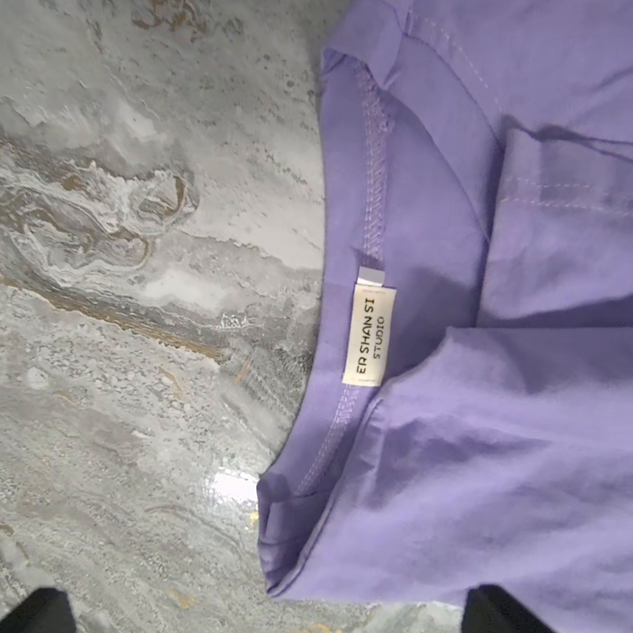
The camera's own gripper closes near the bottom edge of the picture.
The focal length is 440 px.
Which side of the fingers is the cloth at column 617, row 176 on, and how far over?
Options: 12.8 cm to the right | 12.8 cm to the left
12.8 cm to the right
How far is the cream sewn-in tag displaced sideways from the gripper fingers?
Options: 4.3 cm to the left | 4.3 cm to the right
4.3 cm to the right
Along the approach axis only, how far from the fingertips to the cream sewn-in tag?
Options: 3.0 cm | 11.1 cm | 4.6 cm | 7.2 cm
11.1 cm
Relative to the claw's center line in the wrist camera, how far up or down is the cloth?
Options: 7.3 cm up | 7.3 cm down
7.3 cm up
Determine if the end effector, advanced 5 cm along its pointing direction, would still be short of the cloth.
Options: Yes | No
Yes
